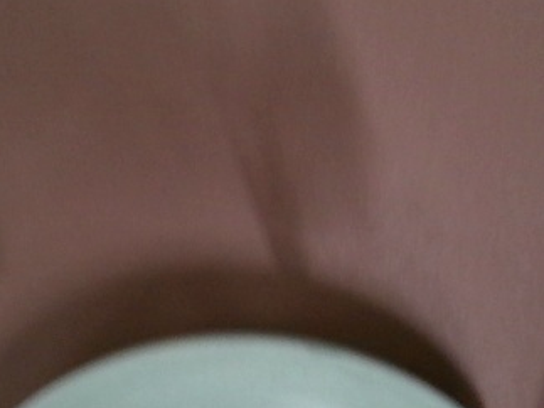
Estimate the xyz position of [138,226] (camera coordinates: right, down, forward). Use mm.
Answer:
(-40, 7, 193)

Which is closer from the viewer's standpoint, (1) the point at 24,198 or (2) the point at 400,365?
(1) the point at 24,198

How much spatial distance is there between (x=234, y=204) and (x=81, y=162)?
0.046 metres

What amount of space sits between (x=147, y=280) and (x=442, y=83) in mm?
104

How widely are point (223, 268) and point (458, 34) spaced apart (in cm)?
9.4

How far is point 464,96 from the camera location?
187 millimetres

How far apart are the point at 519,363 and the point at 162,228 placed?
0.397 ft

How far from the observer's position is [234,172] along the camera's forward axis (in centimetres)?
19.0

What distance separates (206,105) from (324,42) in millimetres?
37

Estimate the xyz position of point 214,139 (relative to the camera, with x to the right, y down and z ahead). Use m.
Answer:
(-0.017, -0.019, 0.187)

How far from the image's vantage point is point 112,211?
7.54 inches

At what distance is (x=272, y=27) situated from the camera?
7.02 inches

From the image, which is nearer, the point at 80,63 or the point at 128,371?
the point at 80,63

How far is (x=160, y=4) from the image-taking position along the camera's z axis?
0.572ft

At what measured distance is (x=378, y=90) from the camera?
0.607 ft

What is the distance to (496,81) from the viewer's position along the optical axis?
0.186 m

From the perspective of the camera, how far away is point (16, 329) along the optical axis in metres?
0.202

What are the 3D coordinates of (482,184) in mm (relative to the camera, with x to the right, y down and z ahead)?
(61, -6, 195)

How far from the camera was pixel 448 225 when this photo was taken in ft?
0.650

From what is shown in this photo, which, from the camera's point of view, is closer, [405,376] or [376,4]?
[376,4]

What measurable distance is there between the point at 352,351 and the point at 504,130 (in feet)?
0.265
